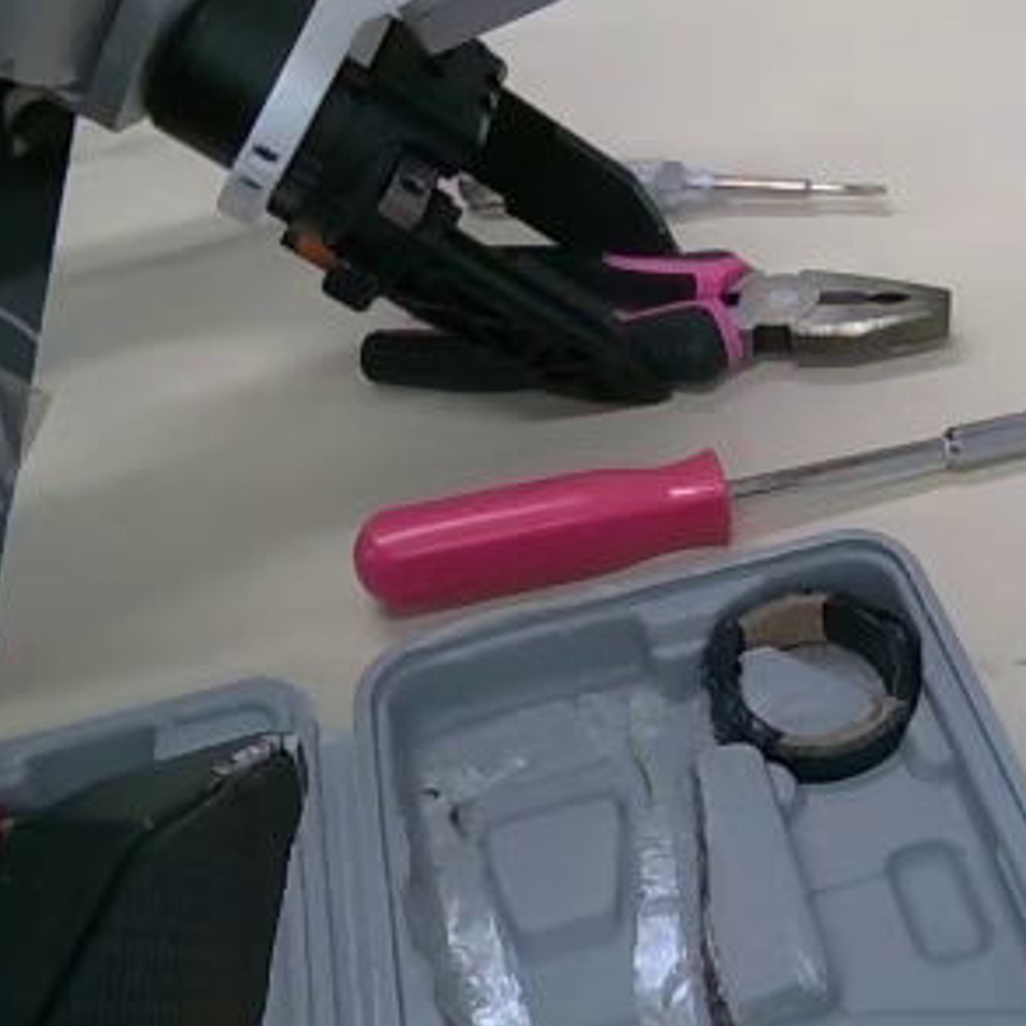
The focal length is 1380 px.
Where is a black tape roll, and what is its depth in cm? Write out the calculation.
Position in the image: (807, 618)
Edges: (705, 688), (919, 688)
Apparent span = 919 − 705 = 214 px
Physical span ≈ 4.3 cm
Distance = focal length × physical span ÷ apparent span = 1380 × 4.3 ÷ 214 = 27.7 cm
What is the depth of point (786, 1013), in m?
0.24
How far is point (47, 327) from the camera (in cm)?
43.6
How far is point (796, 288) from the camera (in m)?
0.38
